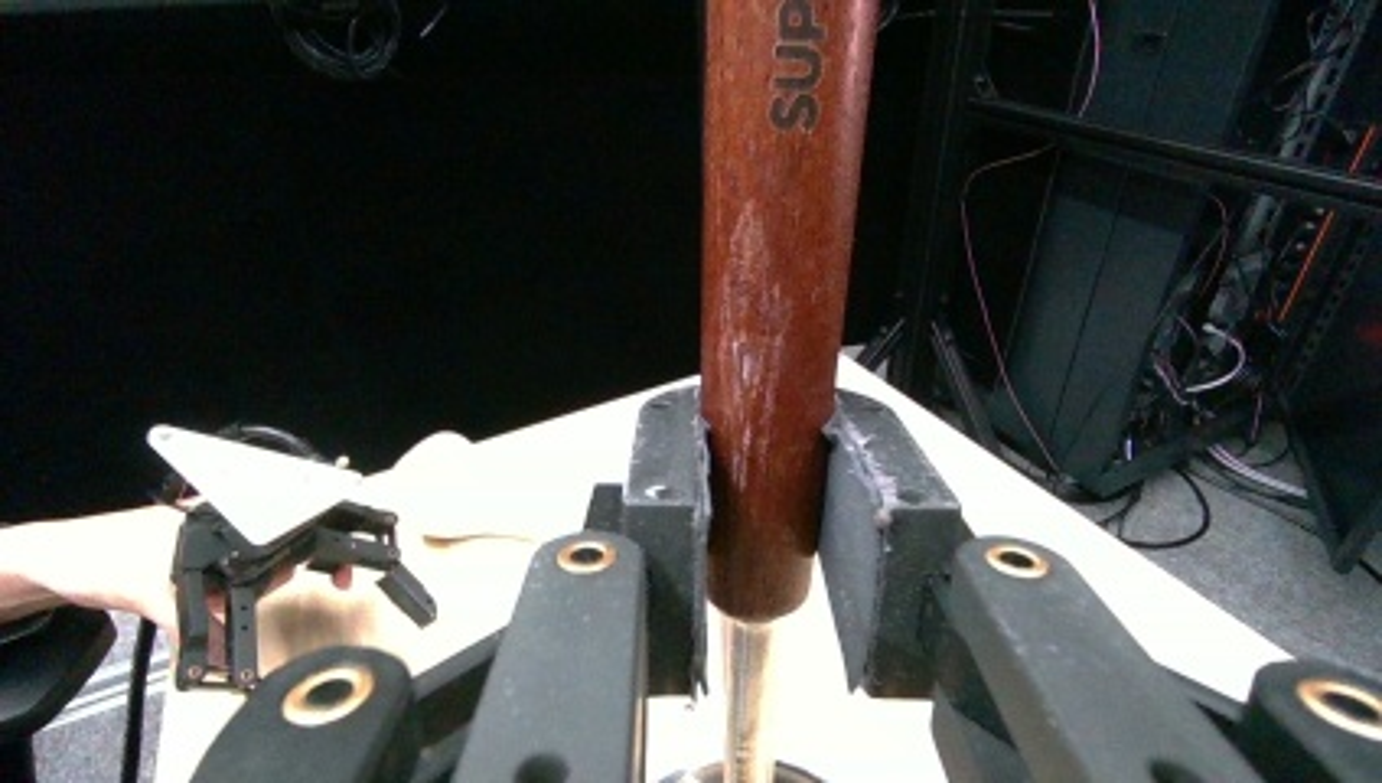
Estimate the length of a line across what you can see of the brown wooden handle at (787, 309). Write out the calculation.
Actual span ≈ 1.7 cm
Edge pixels: (706, 307), (842, 312)
Span in pixels = sqrt((842 - 706)^2 + (312 - 307)^2) = 136 px
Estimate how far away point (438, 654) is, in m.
0.440
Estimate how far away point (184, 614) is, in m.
0.342
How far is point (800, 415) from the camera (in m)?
0.089
